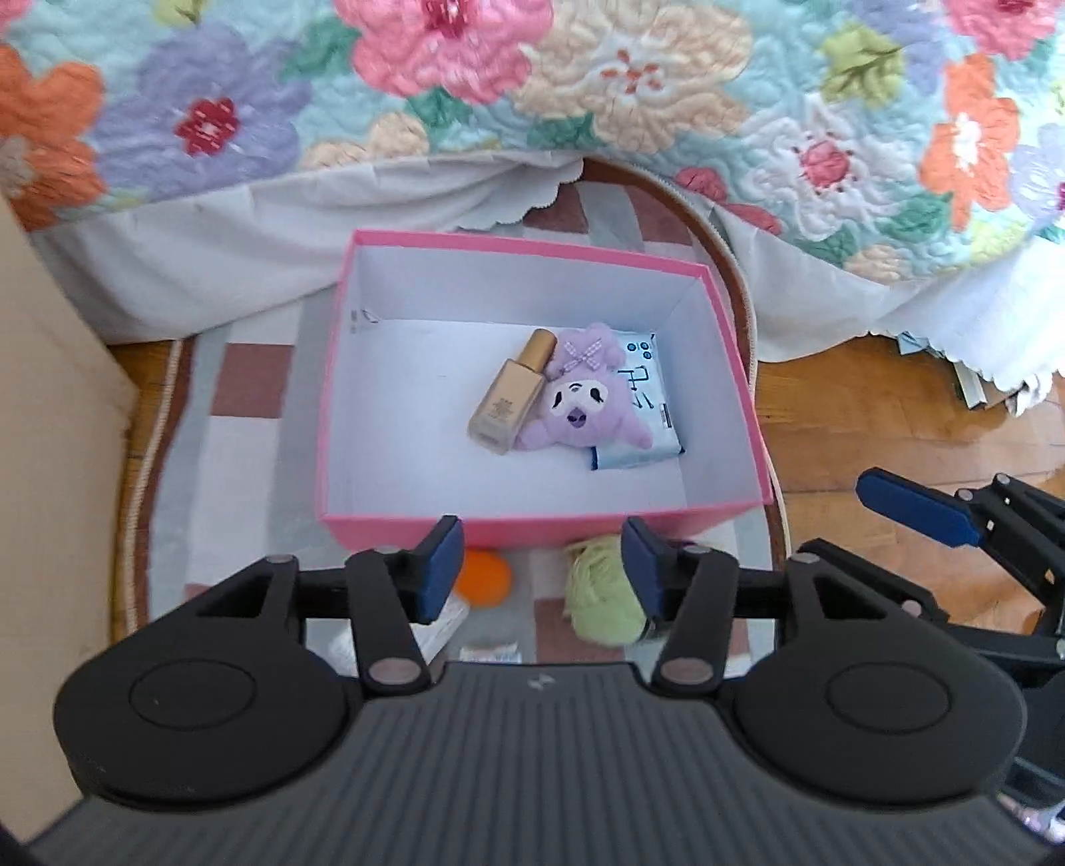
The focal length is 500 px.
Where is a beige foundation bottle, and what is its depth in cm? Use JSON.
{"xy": [497, 422], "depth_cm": 36.6}
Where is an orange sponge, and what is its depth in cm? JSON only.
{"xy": [482, 581], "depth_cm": 31.5}
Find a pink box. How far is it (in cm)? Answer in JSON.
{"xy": [430, 311], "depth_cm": 41.3}
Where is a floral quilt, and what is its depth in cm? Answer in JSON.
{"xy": [892, 136], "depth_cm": 24.1}
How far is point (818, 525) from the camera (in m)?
0.44
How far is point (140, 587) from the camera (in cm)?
26.8
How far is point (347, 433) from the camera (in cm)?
33.7
